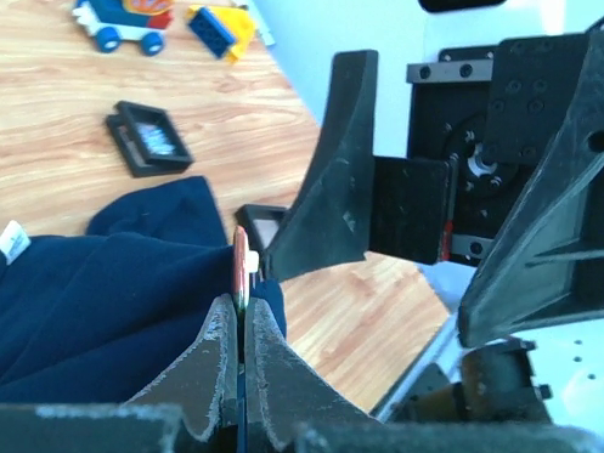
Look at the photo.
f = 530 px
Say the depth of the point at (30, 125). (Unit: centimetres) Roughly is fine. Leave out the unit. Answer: 44
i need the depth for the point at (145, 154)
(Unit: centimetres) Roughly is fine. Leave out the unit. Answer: 49
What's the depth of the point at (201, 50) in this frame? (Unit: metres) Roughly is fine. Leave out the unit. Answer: 0.70
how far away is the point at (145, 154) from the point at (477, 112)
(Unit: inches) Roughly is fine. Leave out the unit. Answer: 13
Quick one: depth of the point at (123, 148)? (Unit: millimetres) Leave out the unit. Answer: 493
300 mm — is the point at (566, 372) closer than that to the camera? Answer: Nope.
